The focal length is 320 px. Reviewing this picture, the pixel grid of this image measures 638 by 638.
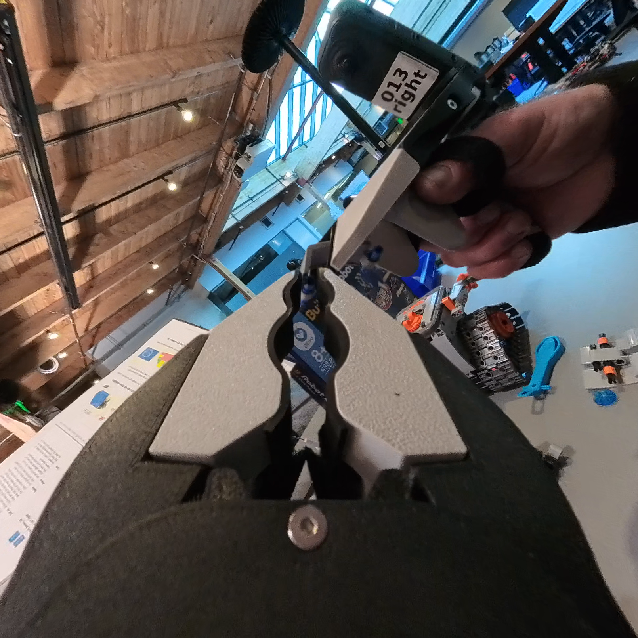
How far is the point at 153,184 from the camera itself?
458.0cm

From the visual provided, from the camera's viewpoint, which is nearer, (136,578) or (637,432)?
(136,578)

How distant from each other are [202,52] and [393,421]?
14.456ft

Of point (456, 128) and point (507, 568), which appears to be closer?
point (507, 568)

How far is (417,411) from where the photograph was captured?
7.3 cm

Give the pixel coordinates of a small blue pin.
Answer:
[307,290]

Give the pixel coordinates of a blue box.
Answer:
(367,287)

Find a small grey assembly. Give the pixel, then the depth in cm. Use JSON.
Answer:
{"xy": [610, 358], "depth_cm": 29.3}

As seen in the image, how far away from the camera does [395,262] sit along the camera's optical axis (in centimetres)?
20.2

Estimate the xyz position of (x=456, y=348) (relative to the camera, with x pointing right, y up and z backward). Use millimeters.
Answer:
(153, -31, -361)

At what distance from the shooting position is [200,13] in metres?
2.972

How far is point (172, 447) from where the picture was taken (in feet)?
0.213

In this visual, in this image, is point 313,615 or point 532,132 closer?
point 313,615

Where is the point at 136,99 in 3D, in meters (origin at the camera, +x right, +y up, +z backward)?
(-1.885, 2.281, -3.161)

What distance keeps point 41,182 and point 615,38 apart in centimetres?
385.9

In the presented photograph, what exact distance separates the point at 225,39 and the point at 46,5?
1971 millimetres

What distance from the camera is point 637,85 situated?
16.7 cm

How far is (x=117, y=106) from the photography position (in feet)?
9.947

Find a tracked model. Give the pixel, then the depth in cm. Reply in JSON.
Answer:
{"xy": [494, 345], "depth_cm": 35.8}

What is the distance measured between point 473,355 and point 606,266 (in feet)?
0.668

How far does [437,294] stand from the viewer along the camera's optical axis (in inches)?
16.31
